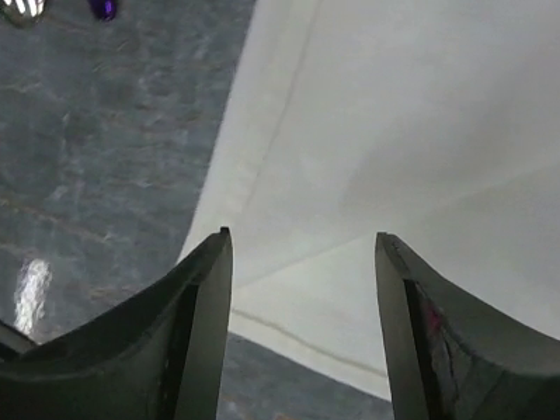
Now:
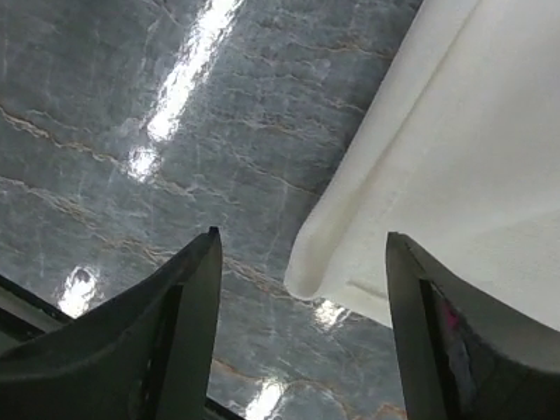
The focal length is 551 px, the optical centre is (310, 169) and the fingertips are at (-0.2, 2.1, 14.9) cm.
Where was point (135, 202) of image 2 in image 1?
[71, 250]
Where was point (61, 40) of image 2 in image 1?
[10, 133]
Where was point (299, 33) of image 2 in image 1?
[163, 111]
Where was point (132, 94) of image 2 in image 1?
[60, 168]
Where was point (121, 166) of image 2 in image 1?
[58, 223]
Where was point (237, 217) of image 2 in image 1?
[142, 257]
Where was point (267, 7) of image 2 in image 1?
[138, 94]
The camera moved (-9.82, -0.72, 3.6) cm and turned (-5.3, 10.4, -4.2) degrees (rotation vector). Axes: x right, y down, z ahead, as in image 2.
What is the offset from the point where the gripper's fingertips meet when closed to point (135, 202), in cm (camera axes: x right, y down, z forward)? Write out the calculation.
Match in image 1: (71, 250)
Lens distortion: small
Without the rotation = (71, 250) rotated by (5.3, -10.4, 4.2) degrees = (-61, 181)
Parallax in x = -61 - 135 = -196 px
Pixels from centre = -61 - 310 = -371 px
Depth = (focal length × move right - pixels from centre × move ahead) / parallax = (551 × (-9.82) - (-371) × 3.6) / (-196) = (-5410.82 - (-1335.6)) / (-196) = -4075.22 / (-196) = 20.8 cm
Right of the camera = (x - centre x) × depth / focal length = (135 - 310) × 20.8 / 551 = -6.6 cm
Down from the camera = (y - centre y) × depth / focal length = (202 - 169) × 20.8 / 551 = 1.2 cm
From the fingertips = (right, down, depth) - fingertips = (-6.6, 1.2, 20.8) - (-0.2, 2.1, 14.9) = (-6.4, -0.9, 5.9) cm
Is that point where the fingertips would close? no
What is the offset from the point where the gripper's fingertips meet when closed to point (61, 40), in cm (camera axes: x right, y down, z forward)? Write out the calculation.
Match in image 1: (10, 133)
Lens distortion: small
Without the rotation = (10, 133) rotated by (5.3, -10.4, 4.2) degrees = (-135, 44)
Parallax in x = -135 - 61 = -196 px
Pixels from centre = -135 - 310 = -445 px
Depth = (focal length × move right - pixels from centre × move ahead) / parallax = (551 × (-9.82) - (-445) × 3.6) / (-196) = (-5410.82 - (-1602)) / (-196) = -3808.82 / (-196) = 19.4 cm
Right of the camera = (x - centre x) × depth / focal length = (61 - 310) × 19.4 / 551 = -8.8 cm
Down from the camera = (y - centre y) × depth / focal length = (40 - 169) × 19.4 / 551 = -4.5 cm
From the fingertips = (right, down, depth) - fingertips = (-8.8, -4.5, 19.4) - (-0.2, 2.1, 14.9) = (-8.6, -6.6, 4.5) cm
Is that point where the fingertips would close? no
